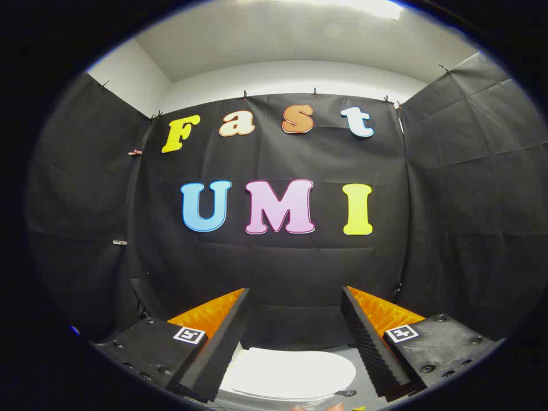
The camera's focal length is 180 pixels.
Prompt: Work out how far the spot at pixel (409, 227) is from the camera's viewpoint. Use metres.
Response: Looks like 0.834 metres.

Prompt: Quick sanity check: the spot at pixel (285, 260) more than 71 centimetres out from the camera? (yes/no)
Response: Yes

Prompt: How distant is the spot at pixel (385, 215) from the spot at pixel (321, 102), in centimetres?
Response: I get 91.6 centimetres.

